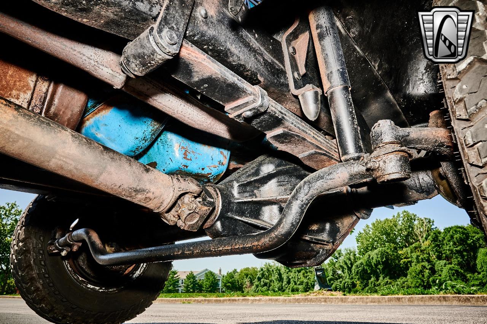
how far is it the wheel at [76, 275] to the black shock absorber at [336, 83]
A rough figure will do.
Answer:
The distance is about 131cm.
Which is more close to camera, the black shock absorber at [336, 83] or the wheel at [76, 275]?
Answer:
Should be the black shock absorber.
